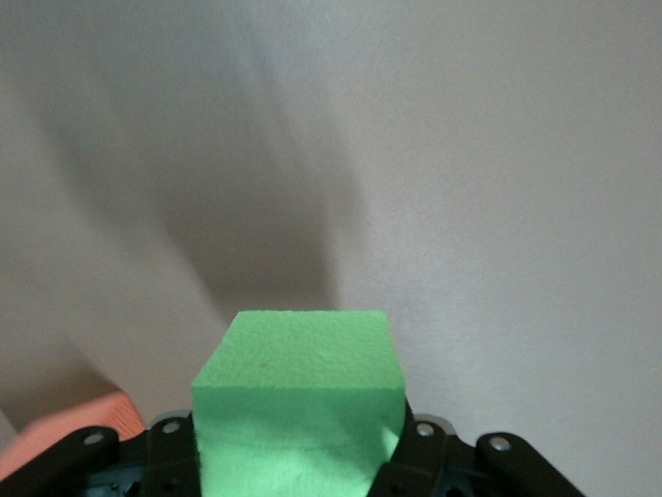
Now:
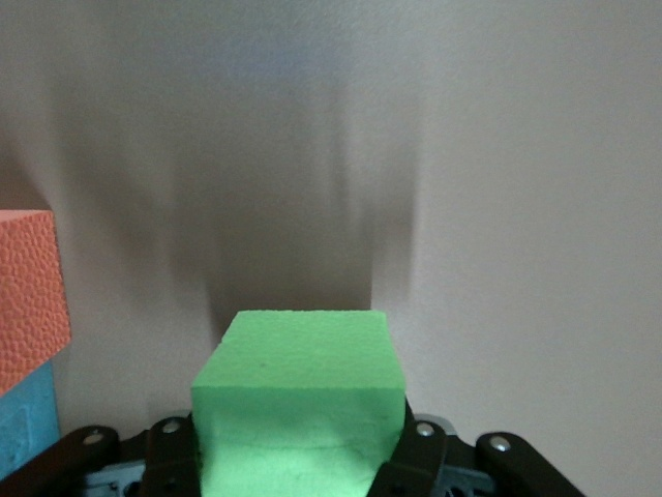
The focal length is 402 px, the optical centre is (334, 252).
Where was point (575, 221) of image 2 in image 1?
[484, 265]
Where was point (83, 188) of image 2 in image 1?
[136, 371]
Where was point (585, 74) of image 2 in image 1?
[443, 165]
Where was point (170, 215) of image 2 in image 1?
[195, 368]
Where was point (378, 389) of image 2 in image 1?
moved
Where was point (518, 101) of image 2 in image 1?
[401, 204]
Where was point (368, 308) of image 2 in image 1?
hidden
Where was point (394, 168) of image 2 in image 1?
[330, 283]
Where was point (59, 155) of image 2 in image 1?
[114, 357]
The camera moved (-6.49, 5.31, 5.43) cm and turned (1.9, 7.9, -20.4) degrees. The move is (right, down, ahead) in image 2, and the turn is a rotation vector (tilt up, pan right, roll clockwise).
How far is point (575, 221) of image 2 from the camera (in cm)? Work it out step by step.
In image 1: (484, 265)
Lens distortion: small
Corrected for the turn = (484, 265) rotated by (-1.9, -7.9, 20.4) degrees = (410, 318)
Parallax in x = 410 - 575 = -165 px
Pixels from centre = 410 - 334 = 76 px
Depth = (focal length × move right - pixels from centre × move ahead) / parallax = (402 × (-6.49) - 76 × 5.43) / (-165) = (-2608.98 - 412.68) / (-165) = -3021.66 / (-165) = 18.3 cm
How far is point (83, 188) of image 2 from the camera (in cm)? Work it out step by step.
In image 1: (136, 371)
Lens distortion: small
Corrected for the turn = (136, 371) rotated by (-1.9, -7.9, 20.4) degrees = (25, 302)
Parallax in y = 302 - 188 = 114 px
Pixels from centre = 302 - 252 = 50 px
Depth = (focal length × move down - pixels from centre × move ahead) / parallax = (402 × 5.31 - 50 × 5.43) / 114 = (2134.62 - 271.5) / 114 = 1863.12 / 114 = 16.3 cm
